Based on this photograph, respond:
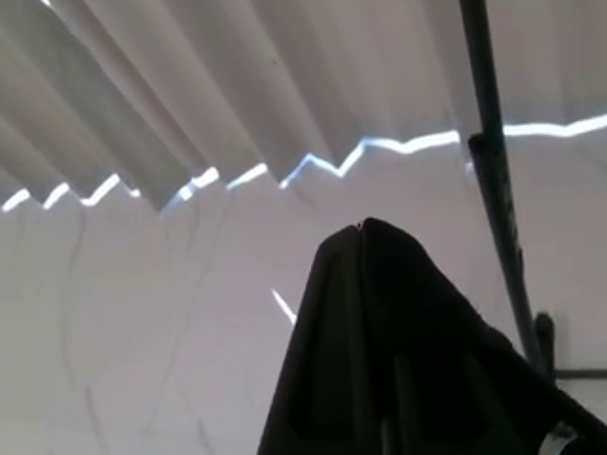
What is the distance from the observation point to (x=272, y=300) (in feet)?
5.064

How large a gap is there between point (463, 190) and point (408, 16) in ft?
1.404

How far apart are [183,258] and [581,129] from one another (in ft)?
3.572

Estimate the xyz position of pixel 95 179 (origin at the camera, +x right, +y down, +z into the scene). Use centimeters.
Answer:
(-67.5, -15.5, 202.3)

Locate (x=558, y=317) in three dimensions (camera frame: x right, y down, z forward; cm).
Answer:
(52.2, 18.5, 124.3)

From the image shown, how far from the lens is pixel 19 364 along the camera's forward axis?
1737mm

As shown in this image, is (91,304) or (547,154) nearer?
(547,154)

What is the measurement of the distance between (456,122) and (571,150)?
0.292 meters

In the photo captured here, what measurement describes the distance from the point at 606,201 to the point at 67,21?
1.301 meters

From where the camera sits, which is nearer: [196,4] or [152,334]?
[196,4]

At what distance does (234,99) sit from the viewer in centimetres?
159.5

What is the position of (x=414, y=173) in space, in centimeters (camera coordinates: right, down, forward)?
(28.7, -13.8, 160.5)

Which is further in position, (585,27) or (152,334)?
(152,334)

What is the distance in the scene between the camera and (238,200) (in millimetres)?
1788

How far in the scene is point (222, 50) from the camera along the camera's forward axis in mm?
1504

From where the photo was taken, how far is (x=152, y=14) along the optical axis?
1.447 metres

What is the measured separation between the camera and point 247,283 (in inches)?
63.16

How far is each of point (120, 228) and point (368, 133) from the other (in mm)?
811

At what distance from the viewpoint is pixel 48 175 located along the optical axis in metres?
2.060

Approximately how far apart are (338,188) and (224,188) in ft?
1.200

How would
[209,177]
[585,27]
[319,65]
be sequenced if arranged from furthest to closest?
[209,177]
[319,65]
[585,27]

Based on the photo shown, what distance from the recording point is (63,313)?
1.791 m

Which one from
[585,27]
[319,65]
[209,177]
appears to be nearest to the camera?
[585,27]
